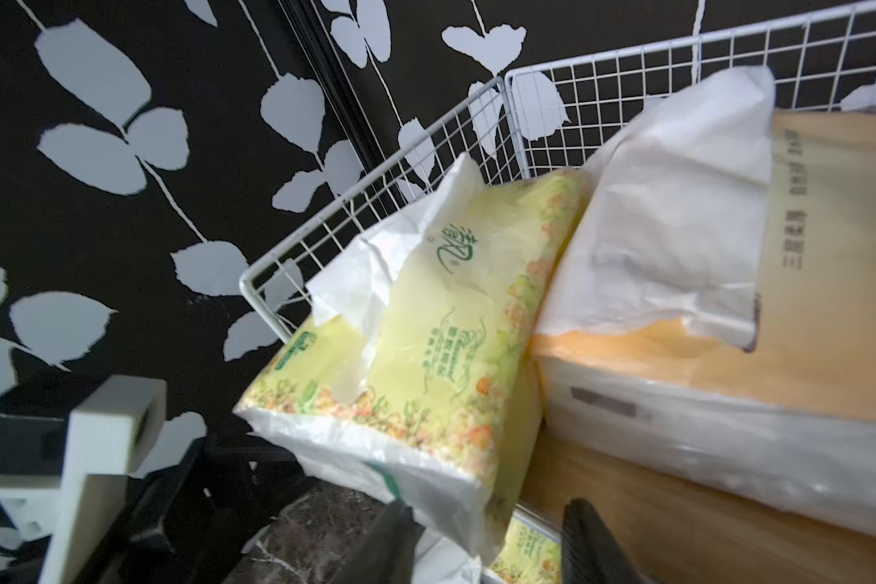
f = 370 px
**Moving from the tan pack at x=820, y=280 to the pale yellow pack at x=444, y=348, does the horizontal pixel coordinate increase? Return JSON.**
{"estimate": "no"}

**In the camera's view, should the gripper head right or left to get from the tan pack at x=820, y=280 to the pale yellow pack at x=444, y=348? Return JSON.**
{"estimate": "left"}

